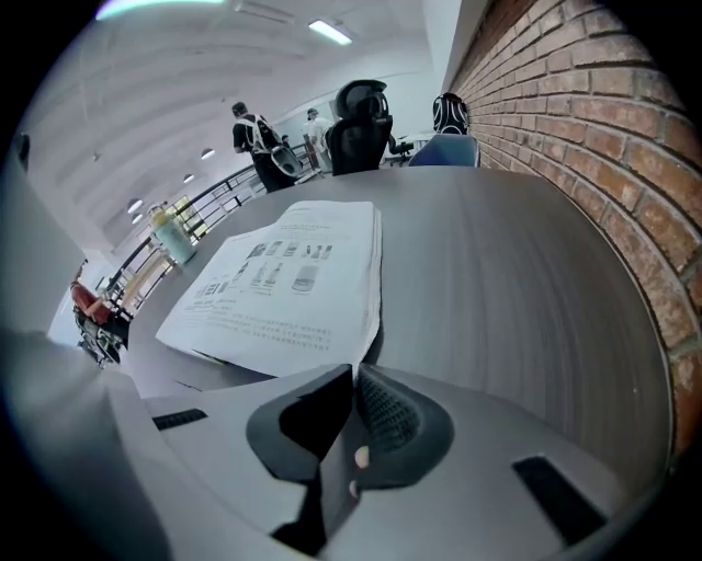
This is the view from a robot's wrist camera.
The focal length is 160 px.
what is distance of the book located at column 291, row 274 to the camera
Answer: approximately 189 mm
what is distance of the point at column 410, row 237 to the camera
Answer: approximately 202 mm
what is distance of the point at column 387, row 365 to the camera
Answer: approximately 112 mm
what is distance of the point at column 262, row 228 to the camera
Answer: approximately 330 mm
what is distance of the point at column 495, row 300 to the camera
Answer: approximately 120 mm
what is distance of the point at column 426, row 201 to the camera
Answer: approximately 261 mm
